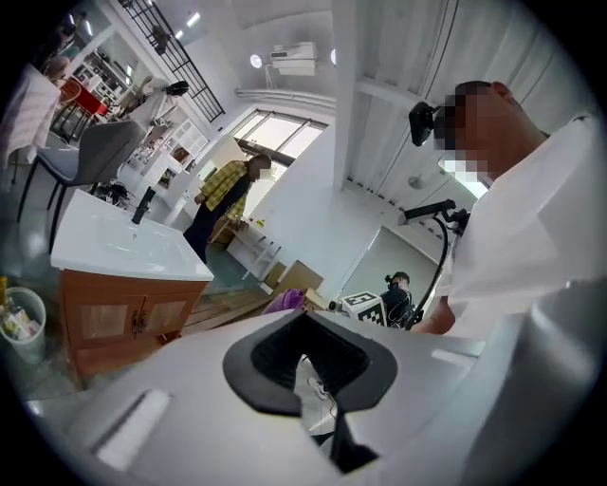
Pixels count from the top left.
For this image, is the point at x=390, y=220 less than 6 m away from the camera? True or false?
True.

If I'm looking through this camera, how far away is the point at x=366, y=127? Use a full sentence.
The photo places the point at x=366, y=127 at a depth of 1.55 m.

What distance is the point at x=363, y=153 from the camera at? Use a full sentence.
The scene depth at the point at x=363, y=153 is 2.00 m.

Checking: how far is the point at x=363, y=153 from the point at x=340, y=176? Use a full sentence.
From the point at x=363, y=153 to the point at x=340, y=176 it is 0.62 m.

which is nearer, the point at x=287, y=128 or the point at x=340, y=176
Use a full sentence.
Depth-wise, of the point at x=287, y=128 and the point at x=340, y=176, the nearer is the point at x=340, y=176.

Please estimate how far the point at x=366, y=127 lies from the point at x=287, y=128. Use a full sentence.
The point at x=366, y=127 and the point at x=287, y=128 sit about 3.72 m from each other.

Find the distance between the point at x=371, y=198 and the camera. Use a full sentence.
From the look of it, the point at x=371, y=198 is 2.77 m from the camera.

How far would I have to move to get from the point at x=390, y=220 to the point at x=296, y=254 in a straight line? Use a full sentence.
The direct distance between the point at x=390, y=220 and the point at x=296, y=254 works out to 2.10 m.

